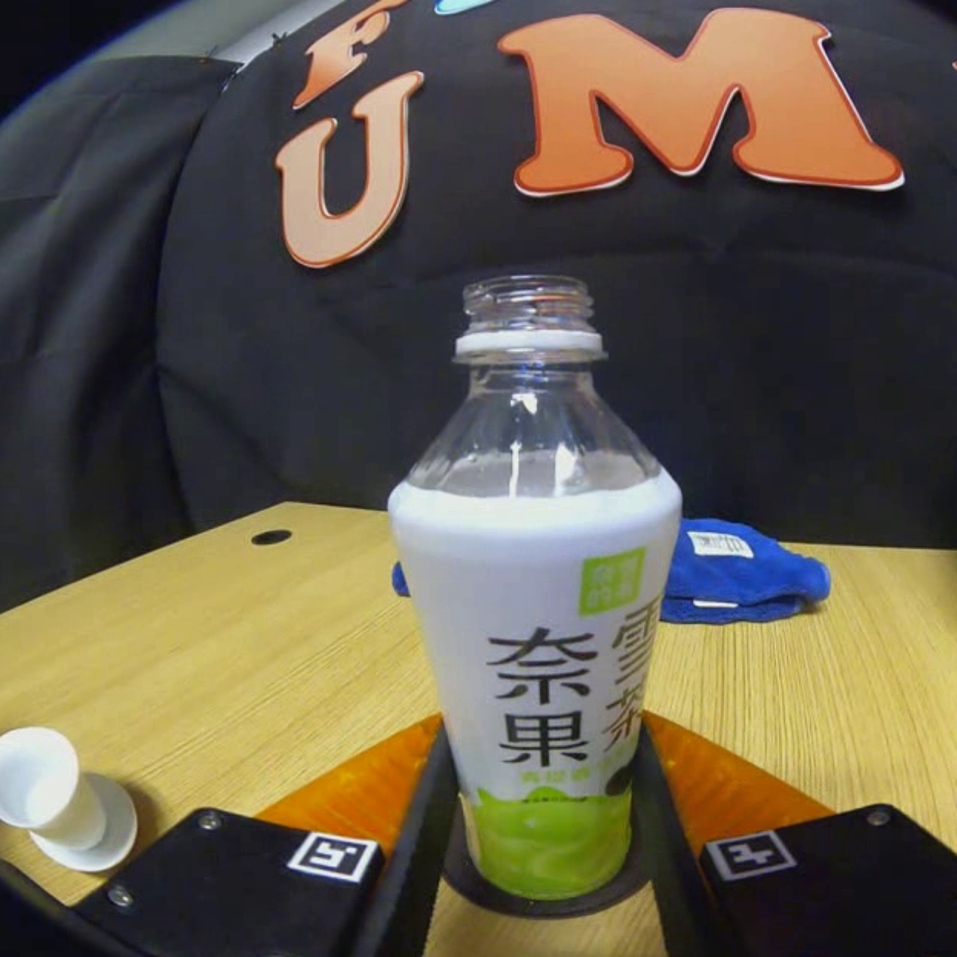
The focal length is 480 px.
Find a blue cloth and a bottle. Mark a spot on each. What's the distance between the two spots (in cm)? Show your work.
Blue cloth: at (736, 571), depth: about 31.3 cm
Bottle: at (531, 506), depth: about 7.6 cm
Difference in the image plane: about 14.6 cm
Depth difference = 31.3 - 7.6 = 23.7 cm
Straight-line distance = sqrt(difference in the image plane^2 + depth difference^2) = sqrt(14.6^2 + 23.7^2) = 27.8 cm
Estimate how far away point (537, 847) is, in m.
0.101
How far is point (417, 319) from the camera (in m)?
0.440
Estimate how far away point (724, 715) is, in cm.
21.4
